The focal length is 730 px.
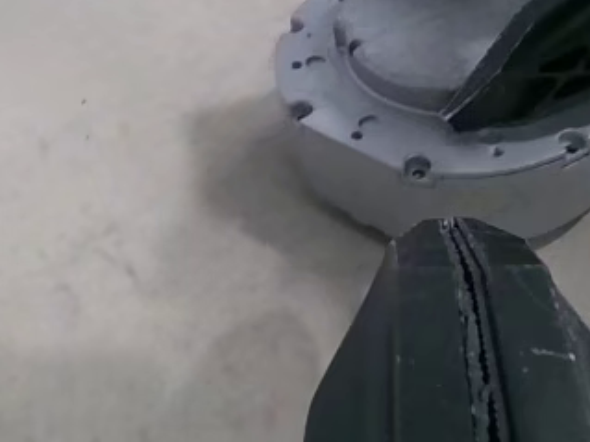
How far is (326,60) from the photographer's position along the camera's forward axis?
0.594 feet

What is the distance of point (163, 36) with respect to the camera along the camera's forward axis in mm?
250

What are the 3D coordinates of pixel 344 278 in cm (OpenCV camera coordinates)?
(1.2, 1.3, 17.5)

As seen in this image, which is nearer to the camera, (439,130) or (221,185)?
(439,130)

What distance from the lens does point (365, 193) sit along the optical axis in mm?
168

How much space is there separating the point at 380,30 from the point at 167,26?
102 mm

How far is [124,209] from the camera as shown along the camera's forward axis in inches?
7.89

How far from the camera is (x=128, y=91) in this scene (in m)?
0.23

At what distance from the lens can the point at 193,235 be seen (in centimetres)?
19.1

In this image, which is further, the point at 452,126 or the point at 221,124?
the point at 221,124

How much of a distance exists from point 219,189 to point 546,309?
139mm

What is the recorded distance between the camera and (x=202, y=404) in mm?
160

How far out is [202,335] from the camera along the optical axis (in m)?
0.17

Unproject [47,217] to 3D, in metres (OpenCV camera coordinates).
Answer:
(-0.066, -0.001, 0.203)

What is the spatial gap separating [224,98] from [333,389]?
0.17m

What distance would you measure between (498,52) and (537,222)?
41 millimetres

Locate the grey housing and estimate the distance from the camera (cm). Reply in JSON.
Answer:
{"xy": [350, 130], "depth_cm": 16.3}
